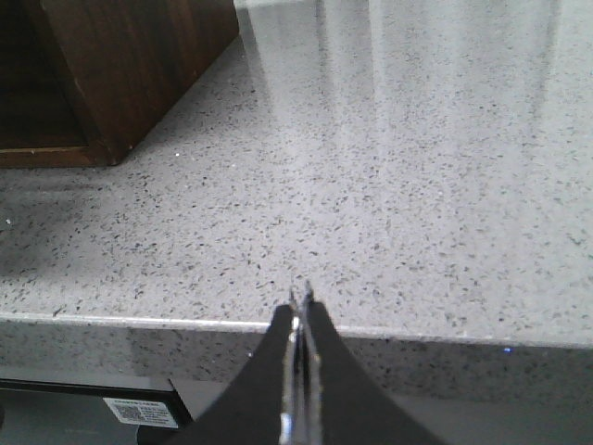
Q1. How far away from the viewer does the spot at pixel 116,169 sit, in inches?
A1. 11.3 in

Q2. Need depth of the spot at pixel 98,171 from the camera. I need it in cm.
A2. 28.9 cm

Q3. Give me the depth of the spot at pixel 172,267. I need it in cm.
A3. 20.8 cm

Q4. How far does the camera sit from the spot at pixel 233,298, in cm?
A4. 18.6 cm

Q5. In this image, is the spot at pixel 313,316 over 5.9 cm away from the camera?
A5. yes

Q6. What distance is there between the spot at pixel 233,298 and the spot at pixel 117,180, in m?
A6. 0.135 m

